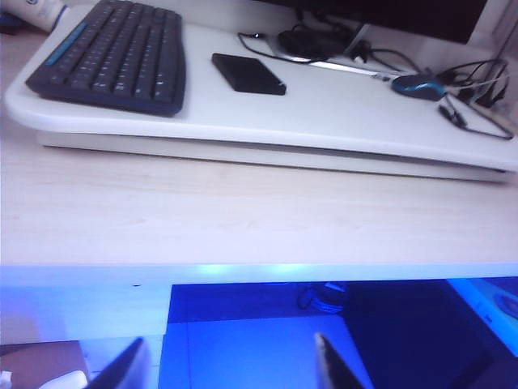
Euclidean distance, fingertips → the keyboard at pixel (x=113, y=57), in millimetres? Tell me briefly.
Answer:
The straight-line distance between the gripper tips and the keyboard at pixel (x=113, y=57) is 425 millimeters.
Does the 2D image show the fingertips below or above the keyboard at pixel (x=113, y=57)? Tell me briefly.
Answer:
In the 2D image, the fingertips are below the keyboard at pixel (x=113, y=57).
